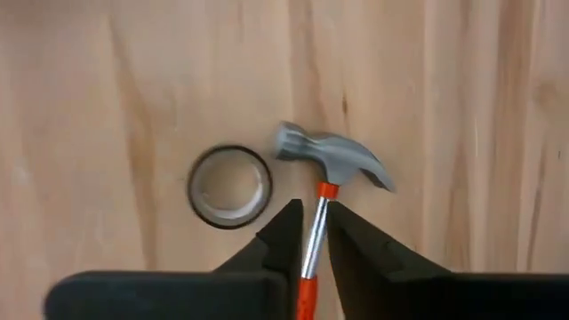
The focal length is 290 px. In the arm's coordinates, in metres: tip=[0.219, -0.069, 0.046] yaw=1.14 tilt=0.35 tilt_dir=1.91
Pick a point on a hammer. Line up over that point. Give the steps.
Hammer: at (331, 164)
Where the gripper would land: (281, 187)
Gap right in the image ≈ 0.022 m
Gap up in the image ≈ 0.014 m
Image right, in the arm's axes = (cos(yaw), sin(yaw)) = (cos(1.14), sin(1.14)) = (0.418, 0.909)
Image up, in the arm's axes = (-sin(yaw), cos(yaw)) = (-0.909, 0.418)
Move = gap right × image right + gap up × image up = 0.022 × (0.418, 0.909) + 0.014 × (-0.909, 0.418) = (-0.004, 0.026) m
Target = tip + move = (0.219, -0.069) + (-0.004, 0.026) = (0.215, -0.043) m
Distance to move = √((-0.004)² + 0.026²) = 0.026 m
Lined up already (within 0.02 m)? 0.026 ≥ 0.02, so no
